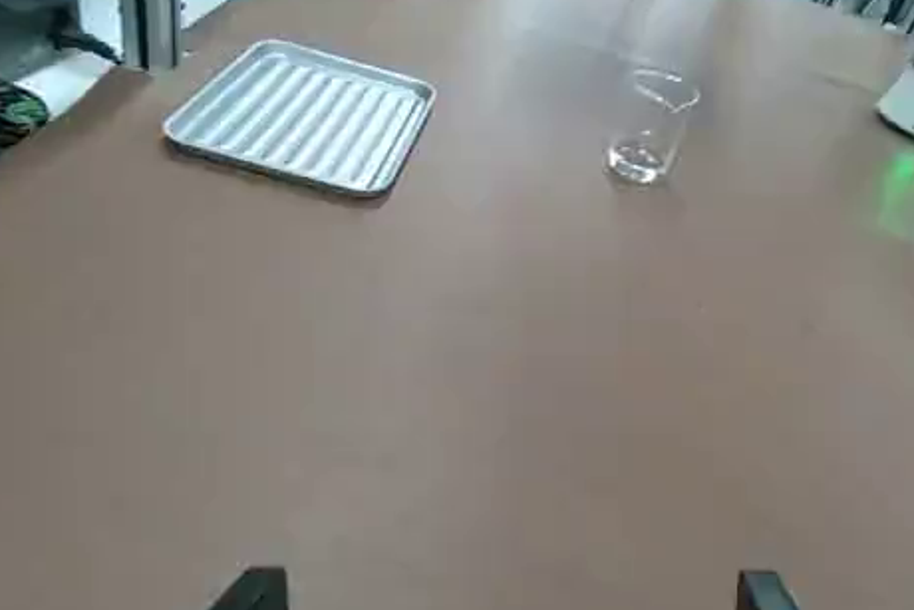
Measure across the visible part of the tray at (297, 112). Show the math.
Real span ≈ 19.9 cm
Edges: (203, 87), (410, 146)
Span in the image = √((410 − 203)² + (146 − 87)²) = 215 px
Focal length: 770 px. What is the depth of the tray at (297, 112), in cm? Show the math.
Depth = focal length × real span ÷ span in the image = 770 × 19.9 ÷ 215 = 71.3 cm
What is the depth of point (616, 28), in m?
1.22
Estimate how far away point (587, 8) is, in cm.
126.2
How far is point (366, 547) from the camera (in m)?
0.42
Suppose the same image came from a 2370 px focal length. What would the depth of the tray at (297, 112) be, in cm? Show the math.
Depth = focal length × real span ÷ span in the image = 2370 × 19.9 ÷ 215 = 219.4 cm
